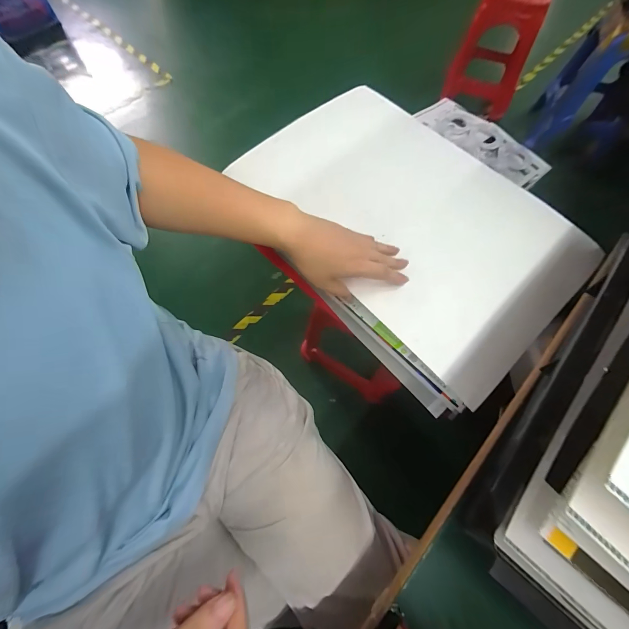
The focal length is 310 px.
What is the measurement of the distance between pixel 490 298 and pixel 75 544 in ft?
1.915

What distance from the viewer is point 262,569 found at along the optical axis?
0.398m

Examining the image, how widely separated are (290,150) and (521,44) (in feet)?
5.667

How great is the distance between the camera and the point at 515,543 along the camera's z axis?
225 mm

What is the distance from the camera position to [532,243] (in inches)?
19.58

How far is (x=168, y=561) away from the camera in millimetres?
384

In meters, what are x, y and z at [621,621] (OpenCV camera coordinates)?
(0.212, 0.211, 0.208)

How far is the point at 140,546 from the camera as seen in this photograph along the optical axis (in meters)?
0.365

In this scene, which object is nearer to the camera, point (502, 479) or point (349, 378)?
point (502, 479)

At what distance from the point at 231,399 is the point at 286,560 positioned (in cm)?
21.2

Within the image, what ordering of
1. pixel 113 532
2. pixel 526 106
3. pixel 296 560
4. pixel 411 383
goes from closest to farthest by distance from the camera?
pixel 113 532
pixel 296 560
pixel 411 383
pixel 526 106

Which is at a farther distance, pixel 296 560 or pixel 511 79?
pixel 511 79

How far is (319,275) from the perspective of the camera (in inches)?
16.16

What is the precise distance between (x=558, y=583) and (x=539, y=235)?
47.4cm

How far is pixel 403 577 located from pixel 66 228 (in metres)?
0.380

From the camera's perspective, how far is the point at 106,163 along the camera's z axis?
0.258 metres

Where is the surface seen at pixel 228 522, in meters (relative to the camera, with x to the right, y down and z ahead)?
(-0.114, 0.278, 0.414)

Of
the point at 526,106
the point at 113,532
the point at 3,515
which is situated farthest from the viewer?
the point at 526,106

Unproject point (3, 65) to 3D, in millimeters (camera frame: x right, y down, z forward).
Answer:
(-143, -115, 146)

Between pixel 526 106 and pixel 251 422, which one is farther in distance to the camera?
pixel 526 106

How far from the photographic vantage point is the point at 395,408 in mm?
996

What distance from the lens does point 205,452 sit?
1.337ft

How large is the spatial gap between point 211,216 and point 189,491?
0.337 metres
